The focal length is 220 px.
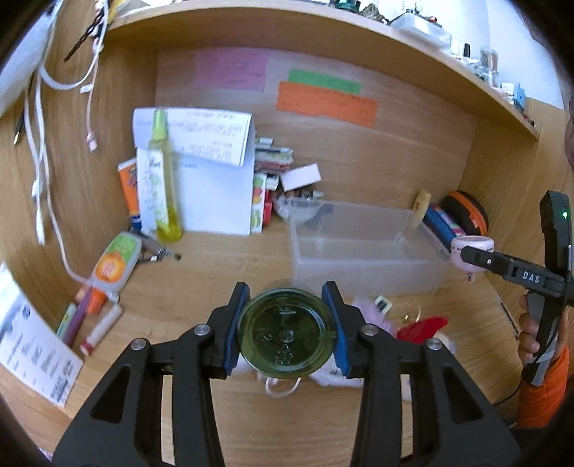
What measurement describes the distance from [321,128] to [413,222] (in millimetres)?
266

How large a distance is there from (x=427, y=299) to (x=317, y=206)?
257mm

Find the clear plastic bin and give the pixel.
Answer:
(366,266)

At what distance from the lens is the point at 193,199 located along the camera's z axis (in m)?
0.356

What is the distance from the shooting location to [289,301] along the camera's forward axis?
0.296 feet

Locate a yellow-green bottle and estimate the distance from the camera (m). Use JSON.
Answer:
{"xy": [166, 181], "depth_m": 0.295}

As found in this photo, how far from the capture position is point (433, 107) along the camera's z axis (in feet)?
1.228

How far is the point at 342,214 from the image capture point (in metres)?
0.394

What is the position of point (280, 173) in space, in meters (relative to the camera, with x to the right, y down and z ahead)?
(-0.011, -0.100, 0.366)

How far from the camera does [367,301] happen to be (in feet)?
0.818

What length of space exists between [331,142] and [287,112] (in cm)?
11.4

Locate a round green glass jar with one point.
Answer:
(286, 338)

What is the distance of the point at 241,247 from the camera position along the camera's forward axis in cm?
36.8

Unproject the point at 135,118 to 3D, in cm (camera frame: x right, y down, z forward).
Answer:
(-24.7, -18.6, 26.1)

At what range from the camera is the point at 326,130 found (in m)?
0.420

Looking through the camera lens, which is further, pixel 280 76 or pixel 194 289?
pixel 280 76

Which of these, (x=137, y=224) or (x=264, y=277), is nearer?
(x=264, y=277)

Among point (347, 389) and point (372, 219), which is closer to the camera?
point (347, 389)

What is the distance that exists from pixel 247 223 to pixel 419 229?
323mm

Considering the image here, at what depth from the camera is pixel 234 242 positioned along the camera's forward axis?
1.238 ft

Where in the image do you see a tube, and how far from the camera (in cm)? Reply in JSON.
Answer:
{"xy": [115, 262], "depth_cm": 24.7}
